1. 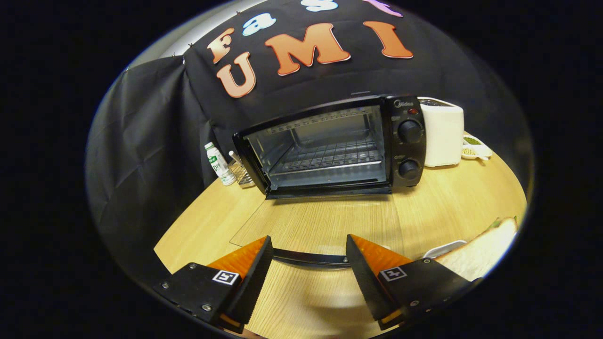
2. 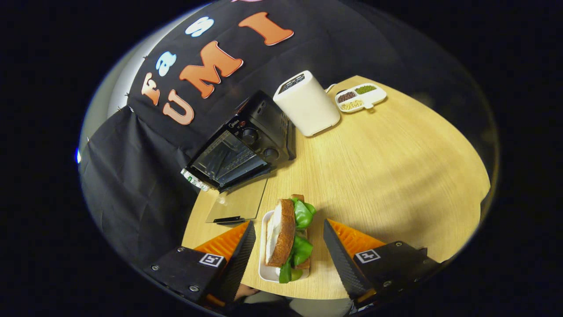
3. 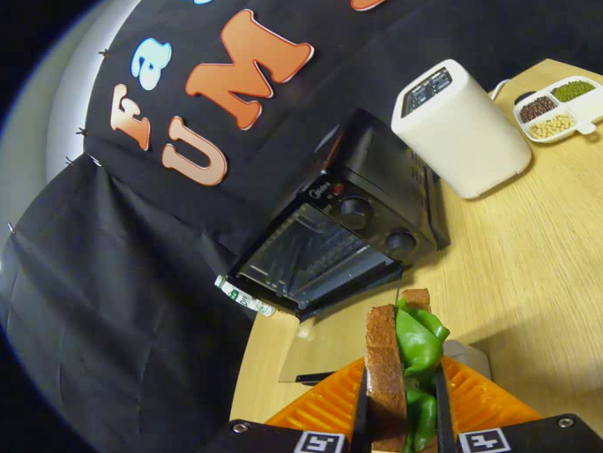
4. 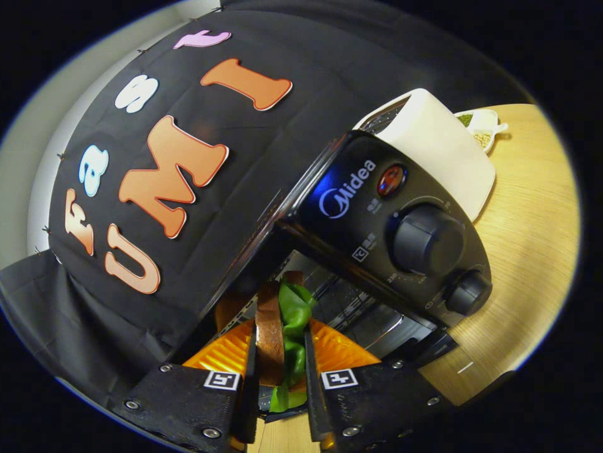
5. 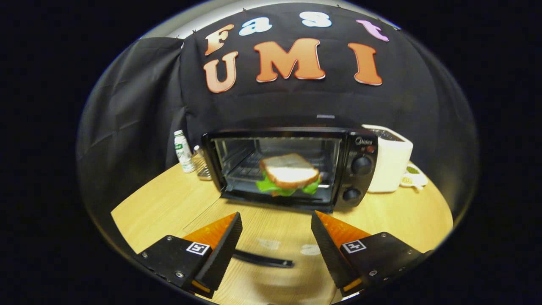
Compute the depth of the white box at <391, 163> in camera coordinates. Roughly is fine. 23 cm
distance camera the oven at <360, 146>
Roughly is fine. 17 cm
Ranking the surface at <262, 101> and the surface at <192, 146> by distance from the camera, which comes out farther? the surface at <192, 146>
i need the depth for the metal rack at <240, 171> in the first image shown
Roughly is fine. 50 cm
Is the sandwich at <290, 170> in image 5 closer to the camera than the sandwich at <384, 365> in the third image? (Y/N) N
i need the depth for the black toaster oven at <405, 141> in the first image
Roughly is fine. 18 cm
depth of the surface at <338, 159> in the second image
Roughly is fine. 29 cm
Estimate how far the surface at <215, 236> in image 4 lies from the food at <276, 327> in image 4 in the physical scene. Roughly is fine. 52 cm
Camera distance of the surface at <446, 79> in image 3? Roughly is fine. 28 cm
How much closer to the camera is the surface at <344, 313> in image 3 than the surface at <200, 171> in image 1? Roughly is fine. 40 cm
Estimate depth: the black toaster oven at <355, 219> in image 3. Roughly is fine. 29 cm
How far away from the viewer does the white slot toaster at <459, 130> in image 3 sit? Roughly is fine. 26 cm
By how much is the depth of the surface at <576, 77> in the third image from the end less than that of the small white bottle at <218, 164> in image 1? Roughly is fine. 25 cm
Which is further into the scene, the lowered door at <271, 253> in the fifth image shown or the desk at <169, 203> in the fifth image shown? the desk
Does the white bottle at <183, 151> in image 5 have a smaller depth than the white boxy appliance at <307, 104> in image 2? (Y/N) N
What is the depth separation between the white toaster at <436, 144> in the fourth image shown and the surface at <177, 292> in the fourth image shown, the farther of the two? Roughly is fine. 47 cm
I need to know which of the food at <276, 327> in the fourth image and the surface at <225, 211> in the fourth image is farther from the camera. the surface at <225, 211> in the fourth image
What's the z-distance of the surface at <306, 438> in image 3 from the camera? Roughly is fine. 6 cm
